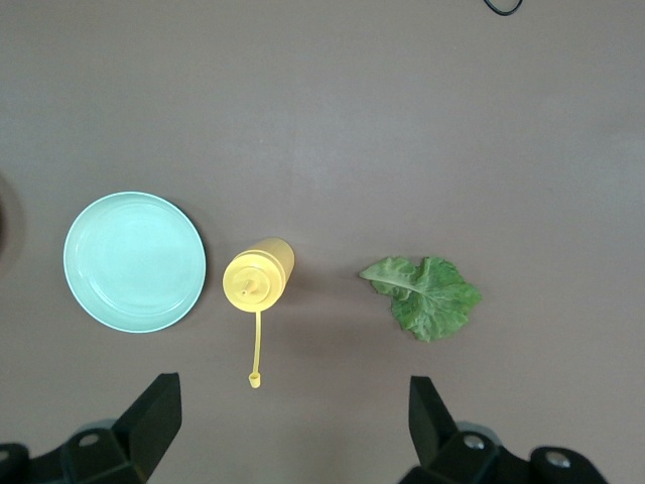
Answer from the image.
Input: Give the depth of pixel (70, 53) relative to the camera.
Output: approx. 53.3 cm
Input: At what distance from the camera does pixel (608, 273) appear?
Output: approx. 56.2 cm
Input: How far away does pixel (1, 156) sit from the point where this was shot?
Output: approx. 54.8 cm
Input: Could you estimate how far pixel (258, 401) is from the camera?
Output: approx. 58.5 cm
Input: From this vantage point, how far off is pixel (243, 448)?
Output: approx. 59.3 cm
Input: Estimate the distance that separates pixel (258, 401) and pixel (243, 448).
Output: approx. 8.0 cm
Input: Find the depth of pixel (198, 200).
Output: approx. 55.3 cm
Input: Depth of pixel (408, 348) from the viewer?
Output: approx. 57.6 cm
